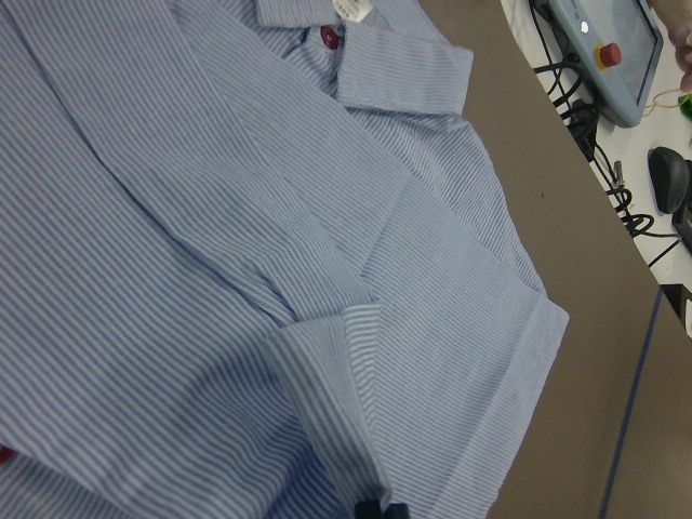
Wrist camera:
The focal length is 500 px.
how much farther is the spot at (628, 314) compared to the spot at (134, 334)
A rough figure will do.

28 centimetres

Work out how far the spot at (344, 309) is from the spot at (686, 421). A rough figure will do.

50 centimetres

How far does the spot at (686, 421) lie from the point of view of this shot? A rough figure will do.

54 centimetres

